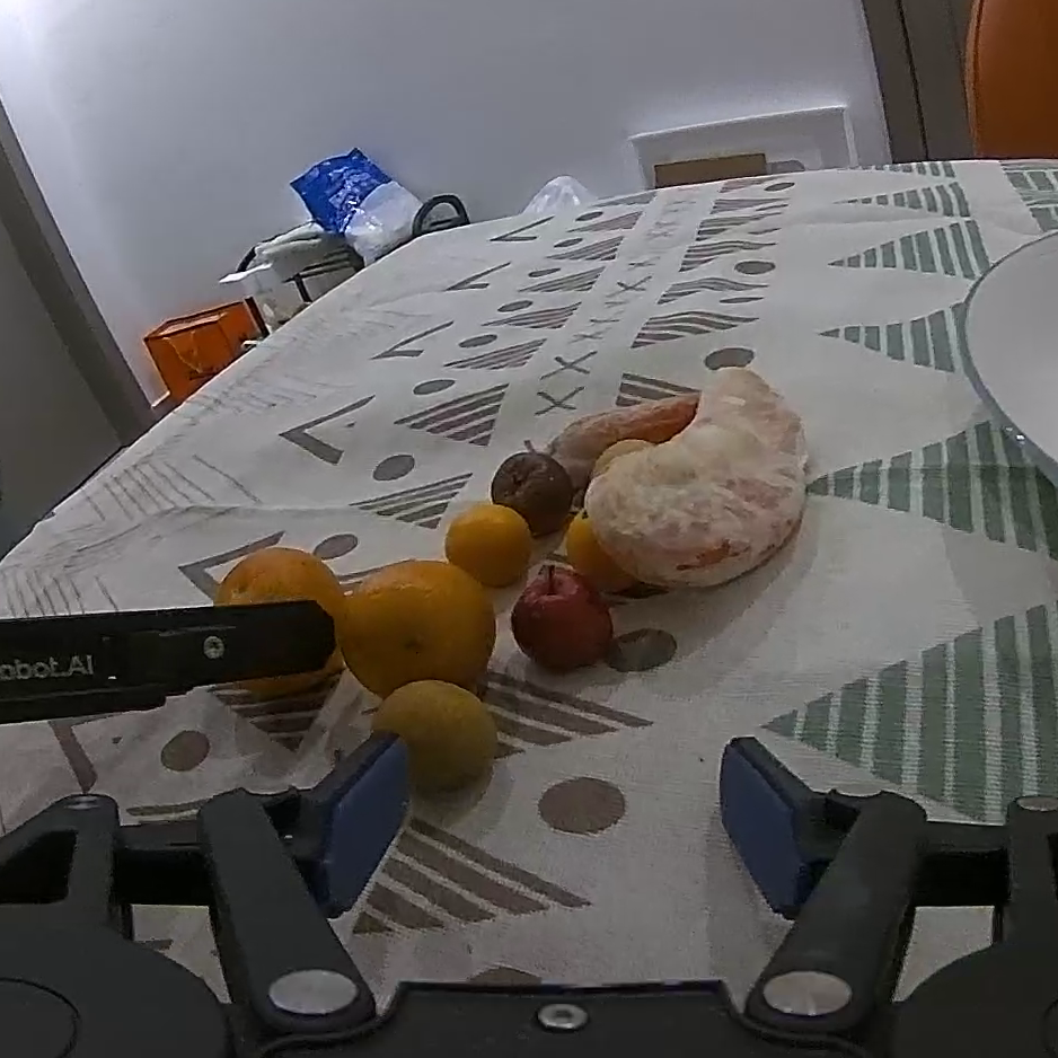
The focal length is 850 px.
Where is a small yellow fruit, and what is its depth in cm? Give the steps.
Pixel: (447, 728)
Edge pixels: (406, 684), (474, 782)
Size in pixels = sqrt((474 - 406)**2 + (782 - 684)**2) = 119 px
Actual size ~ 2.7 cm
Depth = focal length * actual size / size in pixels = 850 * 2.7 / 119 = 19.3 cm
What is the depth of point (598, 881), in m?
0.155
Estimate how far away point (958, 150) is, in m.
1.370
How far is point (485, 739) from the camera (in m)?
0.182
